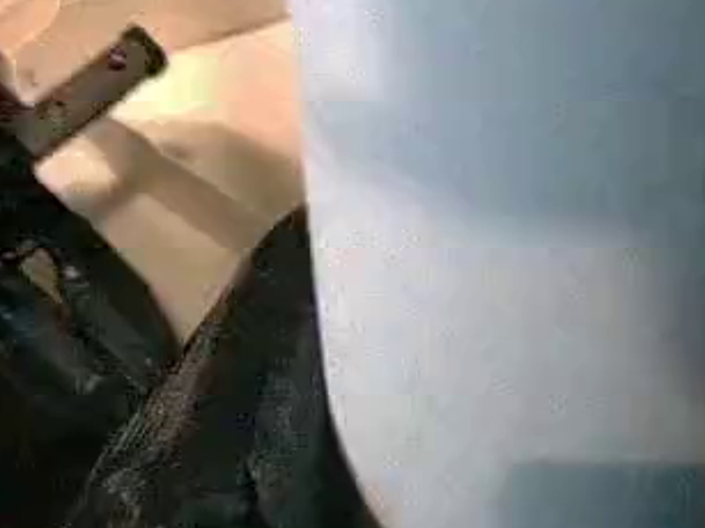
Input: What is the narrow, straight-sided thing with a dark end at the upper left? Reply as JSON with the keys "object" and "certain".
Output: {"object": "flat strip or bar, possibly a handle or strap", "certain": false}
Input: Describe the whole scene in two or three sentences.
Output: The right side is filled by a smooth, pale blue-white surface with a curved edge, very close to the camera. On the left, black, creased material lies in front of a warmly lit beige surface crossed by shadows, and a narrow strip with a dark end pokes in from the left. The image is blurry, so it is hard to say exactly what these things are.
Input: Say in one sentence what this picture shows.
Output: A blurry close-up shows a large pale bluish-white surface on the right, with dark, wrinkled material and a lit beige surface on the left.
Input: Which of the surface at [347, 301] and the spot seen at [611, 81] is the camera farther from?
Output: The surface at [347, 301].
